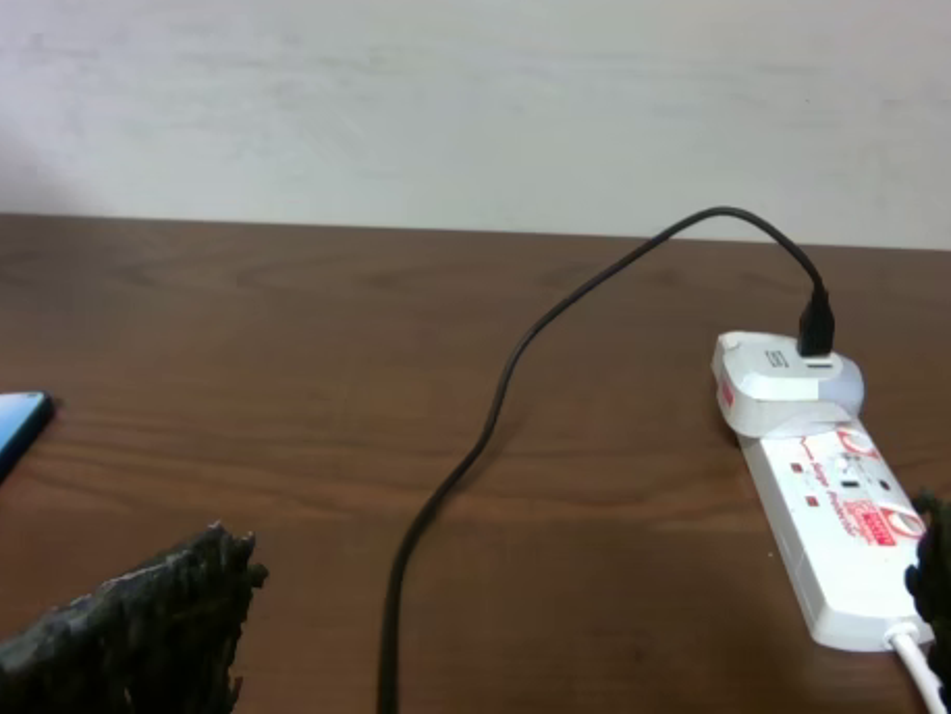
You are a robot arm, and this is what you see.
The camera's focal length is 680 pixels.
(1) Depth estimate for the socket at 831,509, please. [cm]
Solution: 30.2 centimeters
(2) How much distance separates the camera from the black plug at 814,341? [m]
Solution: 0.344 meters
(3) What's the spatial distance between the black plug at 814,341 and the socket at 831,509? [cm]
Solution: 8.7 centimeters
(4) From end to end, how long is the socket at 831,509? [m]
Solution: 0.157 meters
